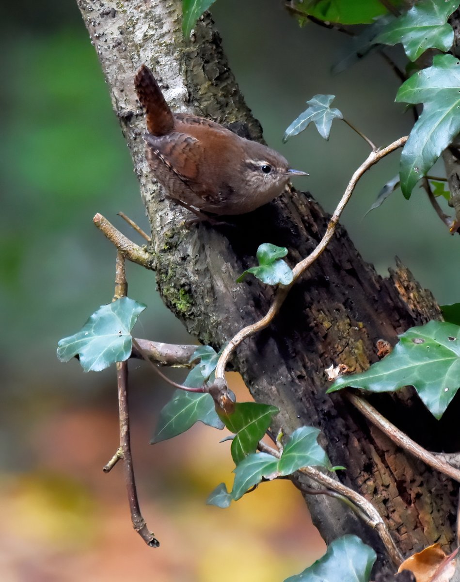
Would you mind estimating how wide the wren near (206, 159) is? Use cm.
About 5 cm.

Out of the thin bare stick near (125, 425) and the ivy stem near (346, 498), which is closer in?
The ivy stem.

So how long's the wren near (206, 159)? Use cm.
About 10 cm.

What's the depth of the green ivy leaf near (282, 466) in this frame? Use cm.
About 34 cm.

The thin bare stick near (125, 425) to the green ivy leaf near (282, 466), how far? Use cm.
About 12 cm.

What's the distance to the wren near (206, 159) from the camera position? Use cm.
About 45 cm.

